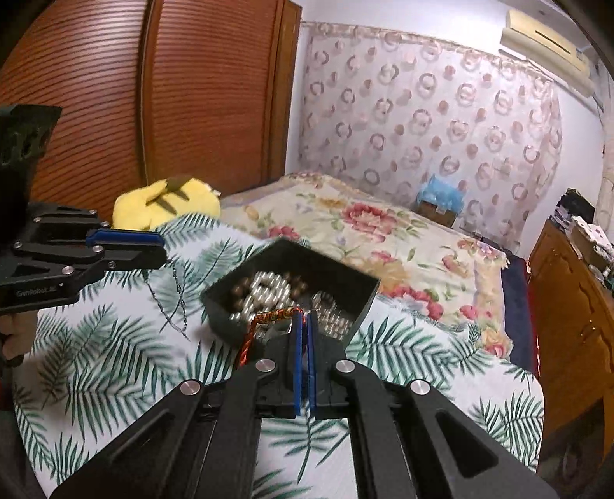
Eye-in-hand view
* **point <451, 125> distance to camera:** 143.2 cm.
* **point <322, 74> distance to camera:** 173.4 cm.
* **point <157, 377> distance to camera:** 17.4 cm.
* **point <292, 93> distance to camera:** 190.5 cm.
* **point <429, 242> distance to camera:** 101.1 cm.
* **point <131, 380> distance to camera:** 16.3 cm.
